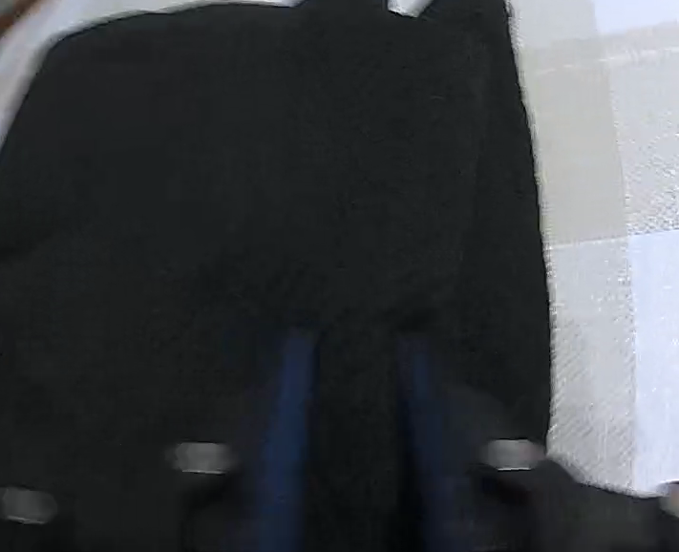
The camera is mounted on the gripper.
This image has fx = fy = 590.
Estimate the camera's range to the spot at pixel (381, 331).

about 0.140 m

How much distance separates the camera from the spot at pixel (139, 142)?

about 0.203 m

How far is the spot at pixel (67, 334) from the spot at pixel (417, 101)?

about 0.136 m

